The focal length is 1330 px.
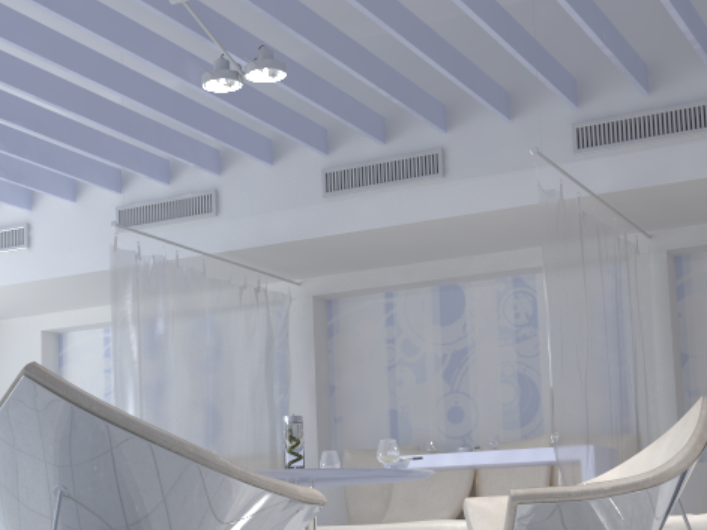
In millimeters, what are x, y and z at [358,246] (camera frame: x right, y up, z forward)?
(22, 101, 7722)

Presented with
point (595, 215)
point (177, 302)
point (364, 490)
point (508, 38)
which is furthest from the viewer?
point (364, 490)

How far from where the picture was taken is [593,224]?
6.60 m

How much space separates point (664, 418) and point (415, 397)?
5.16ft

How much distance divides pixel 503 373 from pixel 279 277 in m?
1.50

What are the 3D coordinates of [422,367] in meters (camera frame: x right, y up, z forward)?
(0.43, -0.64, 8.33)

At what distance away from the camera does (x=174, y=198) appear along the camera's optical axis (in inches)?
310

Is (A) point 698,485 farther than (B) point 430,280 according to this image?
No

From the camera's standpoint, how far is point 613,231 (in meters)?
6.90

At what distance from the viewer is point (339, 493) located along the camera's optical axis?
26.9 ft

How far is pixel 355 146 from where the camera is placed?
742cm

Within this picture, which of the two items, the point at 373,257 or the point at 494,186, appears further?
the point at 373,257

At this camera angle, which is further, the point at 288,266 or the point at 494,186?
the point at 288,266

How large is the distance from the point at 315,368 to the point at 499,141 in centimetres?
212

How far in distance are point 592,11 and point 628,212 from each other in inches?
62.1

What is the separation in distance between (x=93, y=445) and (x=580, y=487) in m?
1.49

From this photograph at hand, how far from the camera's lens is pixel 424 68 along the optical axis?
24.0 feet

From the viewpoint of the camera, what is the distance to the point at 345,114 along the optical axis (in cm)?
691

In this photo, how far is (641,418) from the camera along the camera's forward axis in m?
7.10

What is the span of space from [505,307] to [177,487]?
536 centimetres

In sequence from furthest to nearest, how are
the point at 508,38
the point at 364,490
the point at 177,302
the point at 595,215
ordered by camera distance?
the point at 364,490 > the point at 177,302 > the point at 595,215 > the point at 508,38

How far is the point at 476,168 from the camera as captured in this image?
709 cm

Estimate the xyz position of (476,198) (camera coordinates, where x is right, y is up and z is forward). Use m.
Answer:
(0.63, 0.34, 7.06)
